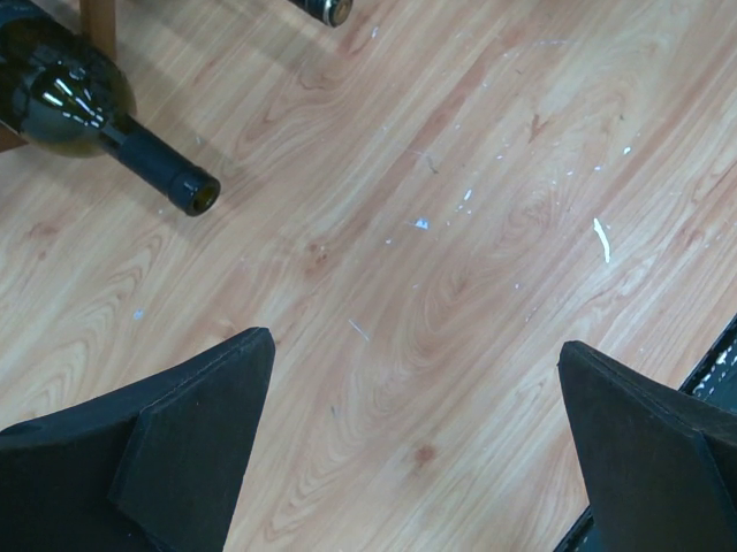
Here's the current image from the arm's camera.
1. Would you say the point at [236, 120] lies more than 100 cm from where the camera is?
No
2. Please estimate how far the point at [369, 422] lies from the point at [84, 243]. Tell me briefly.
It's about 26.8 cm.
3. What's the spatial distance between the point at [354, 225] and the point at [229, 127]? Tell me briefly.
I get 12.9 cm.
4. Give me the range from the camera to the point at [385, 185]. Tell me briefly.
38.6 cm from the camera.
